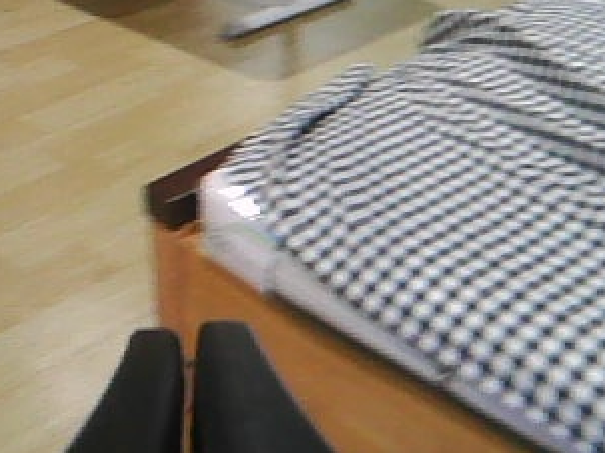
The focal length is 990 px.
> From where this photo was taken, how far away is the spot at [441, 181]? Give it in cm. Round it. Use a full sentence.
From the viewpoint of this photo, the spot at [441, 181] is 106 centimetres away.
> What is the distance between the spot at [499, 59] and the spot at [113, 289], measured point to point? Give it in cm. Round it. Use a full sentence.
The actual distance between the spot at [499, 59] and the spot at [113, 289] is close to 78 centimetres.
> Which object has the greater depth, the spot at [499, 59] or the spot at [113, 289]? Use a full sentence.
Comparing the spot at [499, 59] with the spot at [113, 289], the object at greater depth is the spot at [113, 289].
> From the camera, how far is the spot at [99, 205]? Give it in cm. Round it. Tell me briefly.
The depth of the spot at [99, 205] is 195 centimetres.
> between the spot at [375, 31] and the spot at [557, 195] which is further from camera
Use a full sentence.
Comparing how far the spot at [375, 31] and the spot at [557, 195] are from the camera, the farther is the spot at [375, 31].
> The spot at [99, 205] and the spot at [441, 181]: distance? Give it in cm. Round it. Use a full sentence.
Measured in 3D, the distance from the spot at [99, 205] to the spot at [441, 181] is 105 centimetres.
